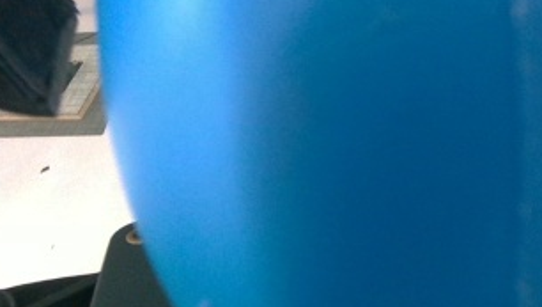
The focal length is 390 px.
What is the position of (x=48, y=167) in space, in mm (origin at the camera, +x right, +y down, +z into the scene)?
(-720, 45, 1323)

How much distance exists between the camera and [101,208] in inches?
46.80

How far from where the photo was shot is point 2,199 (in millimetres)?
1262

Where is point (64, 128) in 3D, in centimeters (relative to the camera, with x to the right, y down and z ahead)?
(-72.6, -8.9, 143.0)

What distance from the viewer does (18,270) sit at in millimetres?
1090

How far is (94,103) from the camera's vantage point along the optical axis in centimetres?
149.7

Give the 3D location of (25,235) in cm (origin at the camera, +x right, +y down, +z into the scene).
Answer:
(-69.4, 23.2, 116.6)

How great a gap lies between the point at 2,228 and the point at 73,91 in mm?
588

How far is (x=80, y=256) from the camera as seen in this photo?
43.07 inches

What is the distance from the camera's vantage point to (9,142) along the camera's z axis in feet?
4.670

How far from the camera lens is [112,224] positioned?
3.763ft

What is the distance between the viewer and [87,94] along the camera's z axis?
1.534 m

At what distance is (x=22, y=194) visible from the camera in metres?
1.266
